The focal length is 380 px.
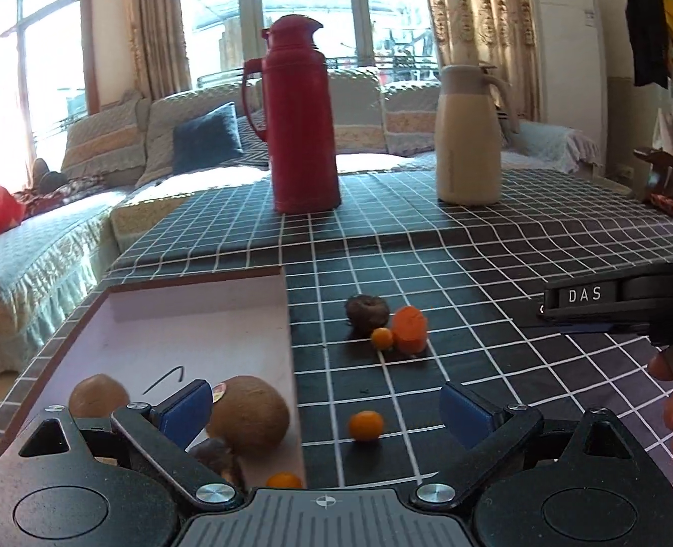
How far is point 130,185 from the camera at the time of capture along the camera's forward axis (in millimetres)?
1938

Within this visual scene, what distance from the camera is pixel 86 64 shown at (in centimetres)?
205.5

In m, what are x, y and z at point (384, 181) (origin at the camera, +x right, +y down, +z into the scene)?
(0.119, -0.227, 0.908)

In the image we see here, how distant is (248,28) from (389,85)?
1103 mm

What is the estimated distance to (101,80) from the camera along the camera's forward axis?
7.025 ft

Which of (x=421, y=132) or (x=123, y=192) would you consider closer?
(x=123, y=192)

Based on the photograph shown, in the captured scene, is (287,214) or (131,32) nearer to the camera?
(287,214)

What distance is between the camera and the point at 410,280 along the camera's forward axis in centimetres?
45.0

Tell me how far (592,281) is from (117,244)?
1.836 meters

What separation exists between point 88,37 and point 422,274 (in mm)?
3083

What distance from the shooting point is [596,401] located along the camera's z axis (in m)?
0.233

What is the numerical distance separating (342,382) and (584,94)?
2.511 m

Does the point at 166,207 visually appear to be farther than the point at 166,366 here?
Yes

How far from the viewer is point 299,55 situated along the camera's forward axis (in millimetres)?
598

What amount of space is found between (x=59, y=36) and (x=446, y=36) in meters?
3.014

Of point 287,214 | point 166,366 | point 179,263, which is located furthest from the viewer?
point 287,214

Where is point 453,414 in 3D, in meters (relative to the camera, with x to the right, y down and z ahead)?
(0.040, 0.048, 0.118)

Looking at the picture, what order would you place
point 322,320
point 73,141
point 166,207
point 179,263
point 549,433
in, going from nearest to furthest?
point 549,433
point 322,320
point 179,263
point 166,207
point 73,141

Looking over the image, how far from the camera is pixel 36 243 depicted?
1.076 m

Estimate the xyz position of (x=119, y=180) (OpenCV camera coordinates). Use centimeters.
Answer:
(-133.6, -59.6, 200.7)

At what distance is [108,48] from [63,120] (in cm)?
70.7

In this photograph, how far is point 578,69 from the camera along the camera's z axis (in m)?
1.763

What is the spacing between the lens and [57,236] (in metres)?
1.163
